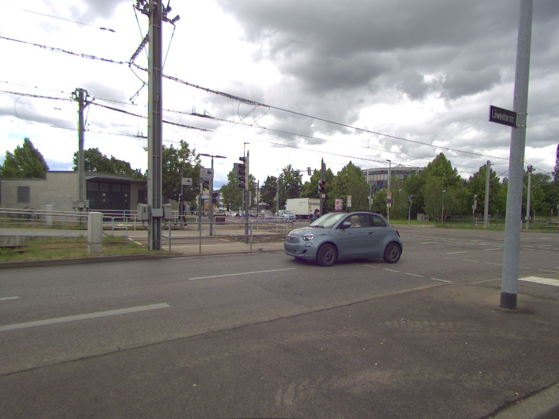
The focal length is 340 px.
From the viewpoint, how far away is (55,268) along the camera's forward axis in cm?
774

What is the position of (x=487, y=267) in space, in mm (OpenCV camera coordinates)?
(5544, 1502, 9448)

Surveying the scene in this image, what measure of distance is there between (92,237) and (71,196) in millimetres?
19569

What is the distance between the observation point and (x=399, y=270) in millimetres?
8615

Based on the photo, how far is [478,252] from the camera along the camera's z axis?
1312 cm

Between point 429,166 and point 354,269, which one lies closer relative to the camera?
point 354,269

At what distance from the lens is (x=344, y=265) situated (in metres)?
9.16

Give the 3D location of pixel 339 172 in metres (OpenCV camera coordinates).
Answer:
(13.12, -7.78, 76.20)

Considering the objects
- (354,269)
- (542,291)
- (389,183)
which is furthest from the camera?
(389,183)

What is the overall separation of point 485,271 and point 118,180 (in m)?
29.0

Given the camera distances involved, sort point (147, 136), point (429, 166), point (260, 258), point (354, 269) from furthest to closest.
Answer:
point (429, 166) > point (147, 136) > point (260, 258) > point (354, 269)

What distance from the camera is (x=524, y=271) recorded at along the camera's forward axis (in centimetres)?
888

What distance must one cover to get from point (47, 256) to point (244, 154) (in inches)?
332

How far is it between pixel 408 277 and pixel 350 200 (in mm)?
46853

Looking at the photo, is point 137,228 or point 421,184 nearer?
point 137,228

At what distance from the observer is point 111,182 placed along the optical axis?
95.4 feet

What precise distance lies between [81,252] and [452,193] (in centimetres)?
6075

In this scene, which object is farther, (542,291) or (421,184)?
(421,184)

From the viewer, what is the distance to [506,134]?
5.11m

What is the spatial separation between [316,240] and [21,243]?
428 inches

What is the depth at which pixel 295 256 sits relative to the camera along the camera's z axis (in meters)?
10.8

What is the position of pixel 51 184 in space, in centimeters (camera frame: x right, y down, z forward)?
(-1818, -188, 2663)

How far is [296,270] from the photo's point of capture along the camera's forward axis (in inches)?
324
